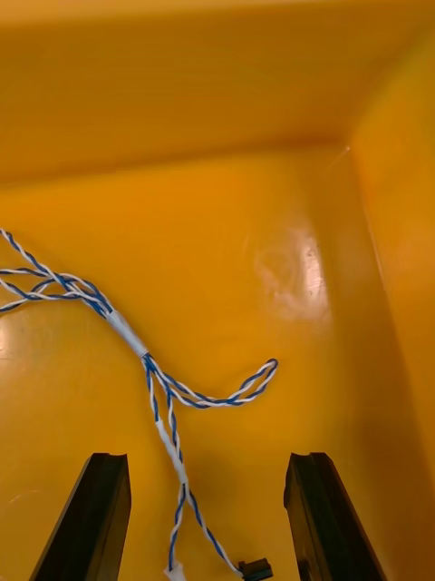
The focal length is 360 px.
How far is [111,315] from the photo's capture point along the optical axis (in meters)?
0.13

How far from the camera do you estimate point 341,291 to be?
0.493 feet

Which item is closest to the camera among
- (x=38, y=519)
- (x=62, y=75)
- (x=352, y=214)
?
(x=62, y=75)

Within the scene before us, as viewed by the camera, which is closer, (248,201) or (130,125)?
(130,125)

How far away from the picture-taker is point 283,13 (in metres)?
0.10

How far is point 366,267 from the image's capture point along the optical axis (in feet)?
0.50

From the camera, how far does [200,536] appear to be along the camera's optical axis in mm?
129

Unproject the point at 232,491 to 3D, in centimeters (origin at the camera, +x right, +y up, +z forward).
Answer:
(0.8, -7.5, 13.3)

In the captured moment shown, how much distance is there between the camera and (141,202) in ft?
0.48

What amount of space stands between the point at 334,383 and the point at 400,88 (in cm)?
11.3

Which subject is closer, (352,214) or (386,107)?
(386,107)

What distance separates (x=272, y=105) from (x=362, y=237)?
0.07 meters

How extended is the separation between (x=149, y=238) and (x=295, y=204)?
6.4 centimetres

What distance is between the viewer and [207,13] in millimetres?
91

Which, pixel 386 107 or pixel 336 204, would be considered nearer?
pixel 386 107

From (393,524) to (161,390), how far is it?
105mm

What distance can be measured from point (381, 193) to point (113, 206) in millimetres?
110

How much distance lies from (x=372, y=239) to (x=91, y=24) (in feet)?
0.42

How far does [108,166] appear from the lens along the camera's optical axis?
5.65 inches

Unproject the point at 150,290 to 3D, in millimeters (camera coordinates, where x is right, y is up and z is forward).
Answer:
(-23, 0, 141)

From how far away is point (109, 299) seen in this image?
0.453 ft

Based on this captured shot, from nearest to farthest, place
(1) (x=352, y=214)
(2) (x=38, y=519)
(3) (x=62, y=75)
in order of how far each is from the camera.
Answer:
1. (3) (x=62, y=75)
2. (2) (x=38, y=519)
3. (1) (x=352, y=214)

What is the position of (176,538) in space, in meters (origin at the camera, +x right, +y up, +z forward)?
(-0.012, -0.090, 0.128)
